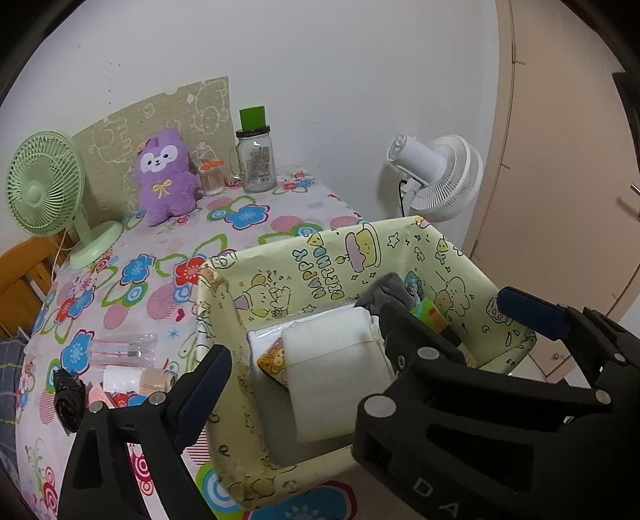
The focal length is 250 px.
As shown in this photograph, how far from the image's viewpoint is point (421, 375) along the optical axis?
2.48 inches

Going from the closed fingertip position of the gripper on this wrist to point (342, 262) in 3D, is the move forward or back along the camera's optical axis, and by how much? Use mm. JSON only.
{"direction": "forward", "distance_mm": 76}

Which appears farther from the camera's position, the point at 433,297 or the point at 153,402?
the point at 433,297

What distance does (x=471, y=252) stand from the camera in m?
1.124

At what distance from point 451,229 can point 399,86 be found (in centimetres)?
73.9

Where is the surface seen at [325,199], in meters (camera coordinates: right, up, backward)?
(0.004, 0.154, -0.455)

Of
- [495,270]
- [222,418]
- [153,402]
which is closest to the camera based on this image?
[153,402]

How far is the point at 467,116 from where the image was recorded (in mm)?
700

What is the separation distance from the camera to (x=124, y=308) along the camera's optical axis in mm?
262

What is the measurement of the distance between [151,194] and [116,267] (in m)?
0.167

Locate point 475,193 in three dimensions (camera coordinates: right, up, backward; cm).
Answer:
(40.0, 22.7, -53.0)

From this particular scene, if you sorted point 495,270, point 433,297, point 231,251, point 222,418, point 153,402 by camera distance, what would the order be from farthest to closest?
point 495,270 → point 231,251 → point 433,297 → point 222,418 → point 153,402

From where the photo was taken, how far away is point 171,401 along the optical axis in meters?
0.068

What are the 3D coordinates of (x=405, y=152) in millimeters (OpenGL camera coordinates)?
(214, 329, -551)

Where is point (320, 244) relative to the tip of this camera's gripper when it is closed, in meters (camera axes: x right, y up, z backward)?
(-0.002, 0.062, -0.059)

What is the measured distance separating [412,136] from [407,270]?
703mm

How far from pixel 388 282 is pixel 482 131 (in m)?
1.090

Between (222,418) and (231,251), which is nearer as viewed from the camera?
(222,418)

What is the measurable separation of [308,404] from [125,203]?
0.666 metres

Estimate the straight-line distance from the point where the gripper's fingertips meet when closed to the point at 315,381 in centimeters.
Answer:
3.3

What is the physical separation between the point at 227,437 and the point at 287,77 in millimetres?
681

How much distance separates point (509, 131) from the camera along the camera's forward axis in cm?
66.0

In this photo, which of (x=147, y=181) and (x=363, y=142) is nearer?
(x=147, y=181)

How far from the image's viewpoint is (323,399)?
0.137m

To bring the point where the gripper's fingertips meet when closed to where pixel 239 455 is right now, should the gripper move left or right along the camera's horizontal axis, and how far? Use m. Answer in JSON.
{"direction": "left", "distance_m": 0.038}

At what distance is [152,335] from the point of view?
0.234m

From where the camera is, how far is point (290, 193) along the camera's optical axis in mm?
479
